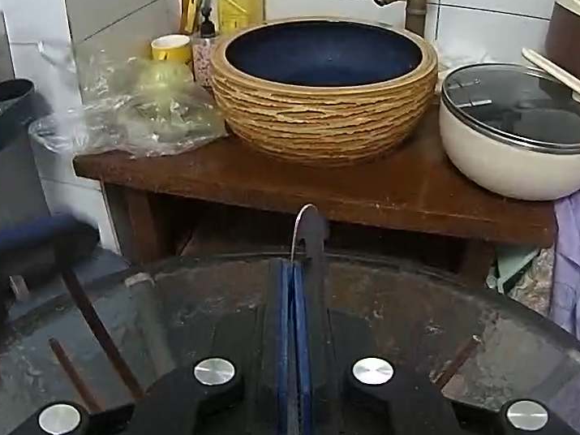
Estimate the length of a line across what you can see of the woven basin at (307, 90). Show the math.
Actual size ≈ 35.1 cm
Opposite edges: (213, 91), (434, 91)
Apparent size = 434 − 213 = 221 px
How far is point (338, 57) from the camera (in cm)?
98.4
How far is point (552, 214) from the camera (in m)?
0.676
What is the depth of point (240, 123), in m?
0.786
